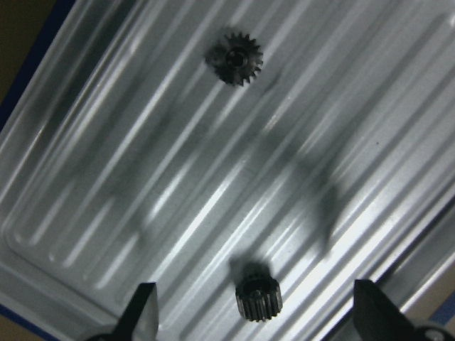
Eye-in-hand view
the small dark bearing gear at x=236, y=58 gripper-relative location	left 9 millimeters; up 106 millimeters; back 13 millimeters
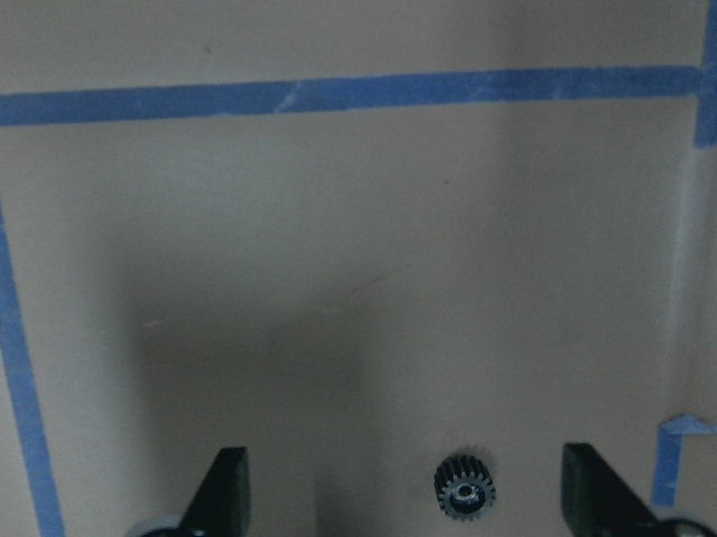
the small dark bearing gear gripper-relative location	right 26 millimeters; down 27 millimeters; forward 33 millimeters
